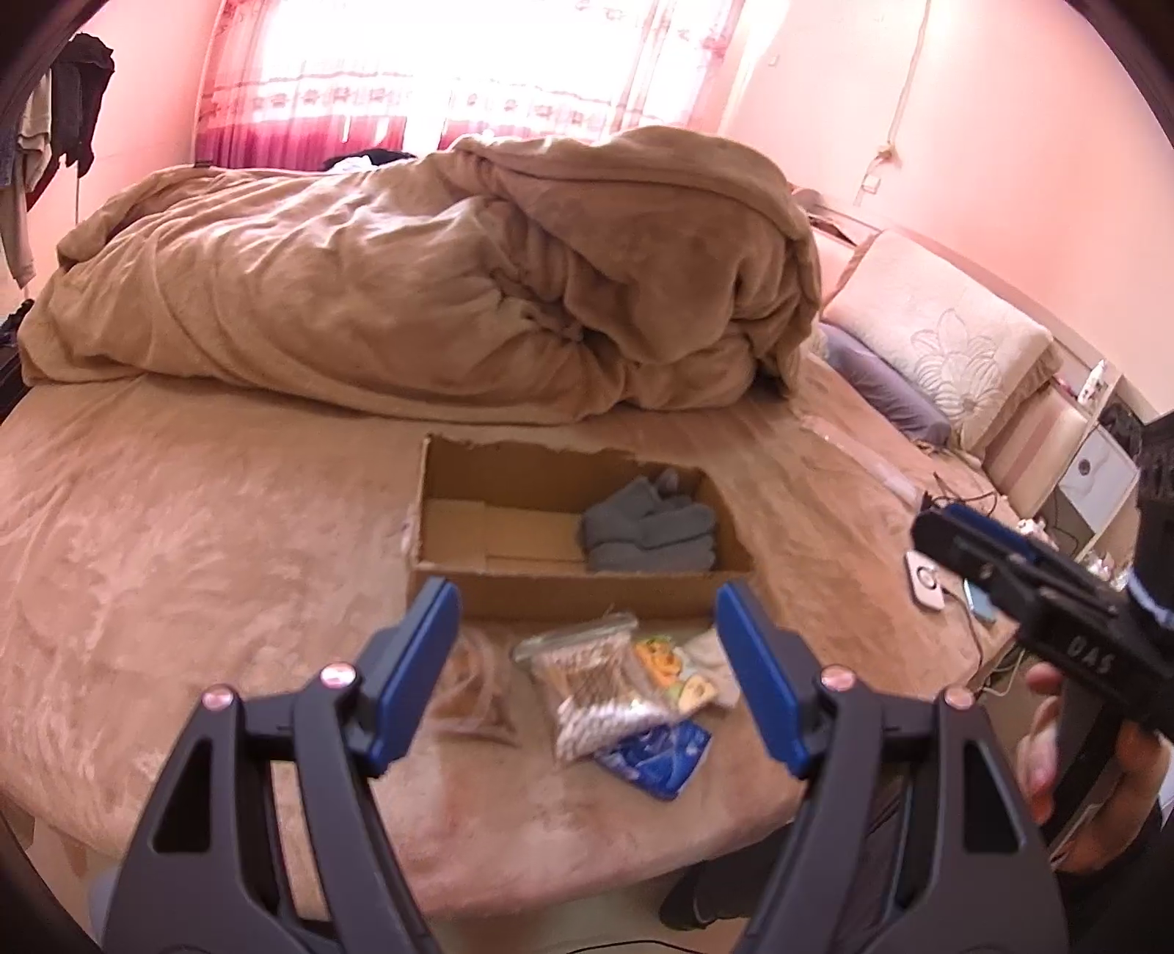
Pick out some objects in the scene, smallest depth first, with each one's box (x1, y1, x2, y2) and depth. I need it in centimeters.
- blue plastic packet: [595, 720, 712, 801]; 24.6 cm
- clear plastic bag: [513, 613, 682, 763]; 25.1 cm
- clear plastic bag: [429, 627, 519, 746]; 25.7 cm
- yellow food packet: [633, 635, 718, 718]; 26.9 cm
- open cardboard box: [409, 435, 754, 622]; 37.3 cm
- white rectangular device: [905, 550, 944, 611]; 45.8 cm
- brown blanket: [20, 127, 819, 424]; 47.1 cm
- purple pillow: [822, 323, 951, 448]; 98.3 cm

